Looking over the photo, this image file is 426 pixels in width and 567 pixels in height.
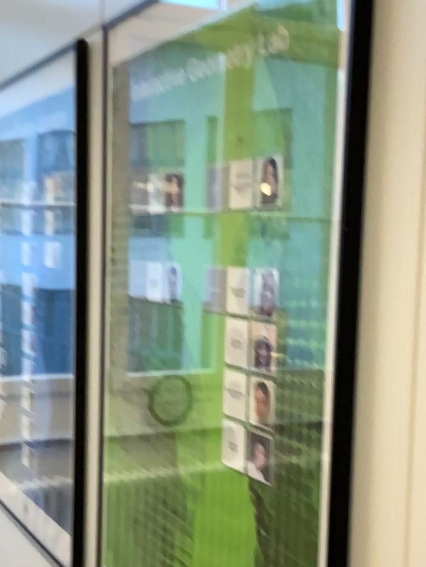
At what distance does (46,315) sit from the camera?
2.36 meters

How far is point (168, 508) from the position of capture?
65.8 inches

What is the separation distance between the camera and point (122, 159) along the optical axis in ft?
6.12

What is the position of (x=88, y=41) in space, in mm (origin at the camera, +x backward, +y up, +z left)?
(-2063, 542, 278)

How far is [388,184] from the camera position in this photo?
1.15m

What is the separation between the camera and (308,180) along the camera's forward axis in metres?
1.25

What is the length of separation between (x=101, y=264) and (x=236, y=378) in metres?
0.60

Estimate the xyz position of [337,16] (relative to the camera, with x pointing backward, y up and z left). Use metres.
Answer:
(-1.20, 0.35, -0.16)

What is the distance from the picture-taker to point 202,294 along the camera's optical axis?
1.54 metres

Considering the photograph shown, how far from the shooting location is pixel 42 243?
7.85ft

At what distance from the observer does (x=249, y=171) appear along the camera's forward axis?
1.41m

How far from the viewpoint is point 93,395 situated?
196 cm

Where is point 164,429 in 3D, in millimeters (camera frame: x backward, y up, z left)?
(-1690, -274, 91)
